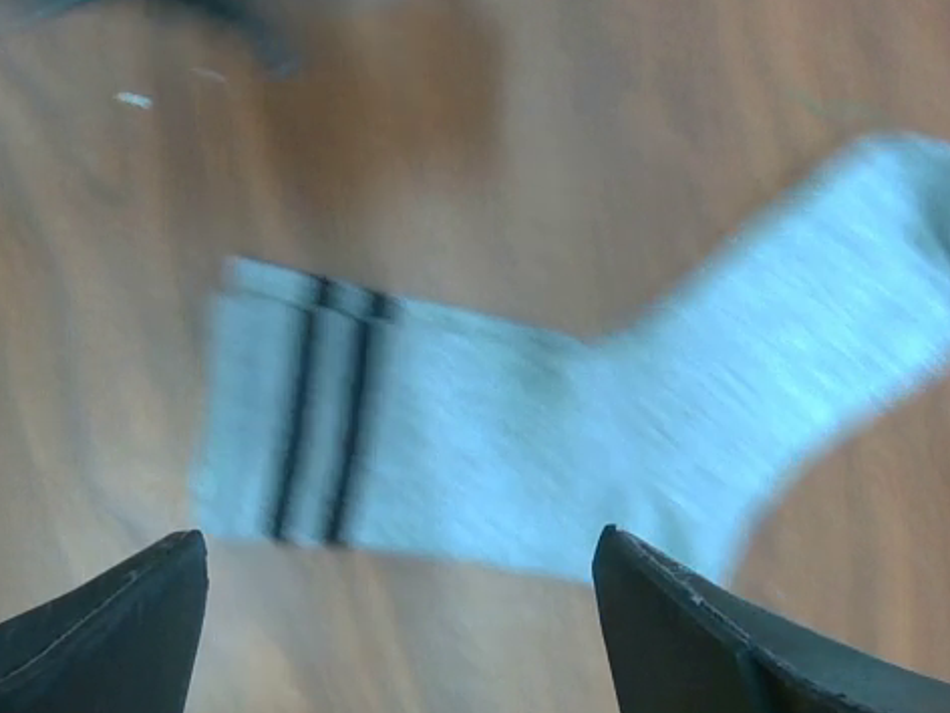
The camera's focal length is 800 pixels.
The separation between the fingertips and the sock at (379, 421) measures 12.2 centimeters.
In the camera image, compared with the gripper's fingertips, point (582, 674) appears lower.
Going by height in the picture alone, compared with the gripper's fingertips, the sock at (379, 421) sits higher.
